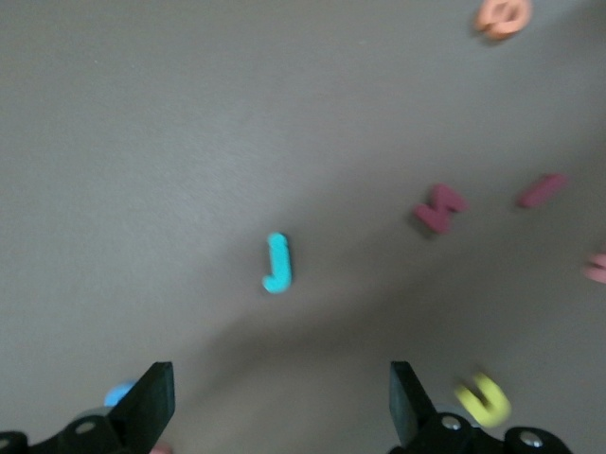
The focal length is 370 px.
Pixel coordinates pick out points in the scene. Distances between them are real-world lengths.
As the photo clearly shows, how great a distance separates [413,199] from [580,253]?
0.115 meters

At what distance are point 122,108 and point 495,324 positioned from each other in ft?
0.848

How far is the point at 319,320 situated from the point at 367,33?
0.565 feet

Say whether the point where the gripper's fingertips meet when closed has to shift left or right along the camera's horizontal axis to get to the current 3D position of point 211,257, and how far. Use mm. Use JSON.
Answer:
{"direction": "left", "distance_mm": 45}

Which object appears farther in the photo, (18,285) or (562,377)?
(562,377)

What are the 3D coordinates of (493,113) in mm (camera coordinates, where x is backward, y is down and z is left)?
(-222, -71, -114)

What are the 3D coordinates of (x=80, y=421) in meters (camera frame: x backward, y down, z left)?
(-0.103, 0.054, 0.064)

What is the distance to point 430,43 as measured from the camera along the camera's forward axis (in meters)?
0.217

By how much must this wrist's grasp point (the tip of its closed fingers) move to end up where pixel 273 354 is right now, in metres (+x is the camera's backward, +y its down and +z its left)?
(-0.056, 0.012, 0.009)

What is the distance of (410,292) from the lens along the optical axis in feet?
0.735

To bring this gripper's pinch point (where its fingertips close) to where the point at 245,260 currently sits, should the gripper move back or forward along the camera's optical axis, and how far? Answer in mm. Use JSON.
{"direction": "forward", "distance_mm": 52}

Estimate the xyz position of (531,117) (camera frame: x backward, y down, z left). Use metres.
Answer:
(-0.223, -0.070, -0.139)

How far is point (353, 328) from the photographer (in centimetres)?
22.3

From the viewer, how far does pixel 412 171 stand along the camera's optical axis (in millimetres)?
220

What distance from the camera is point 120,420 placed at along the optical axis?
113 millimetres

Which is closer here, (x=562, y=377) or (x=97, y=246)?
(x=97, y=246)

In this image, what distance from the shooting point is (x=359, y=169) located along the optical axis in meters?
0.218

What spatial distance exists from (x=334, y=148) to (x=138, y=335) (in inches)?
6.28

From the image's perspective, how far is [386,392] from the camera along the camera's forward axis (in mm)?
226

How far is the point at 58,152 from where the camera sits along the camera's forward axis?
207 millimetres

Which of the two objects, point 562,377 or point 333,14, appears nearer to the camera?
point 333,14

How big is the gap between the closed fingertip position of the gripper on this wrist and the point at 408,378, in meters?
0.058

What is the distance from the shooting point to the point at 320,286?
220 mm

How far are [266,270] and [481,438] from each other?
0.141 meters

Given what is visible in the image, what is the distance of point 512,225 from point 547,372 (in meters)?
0.097
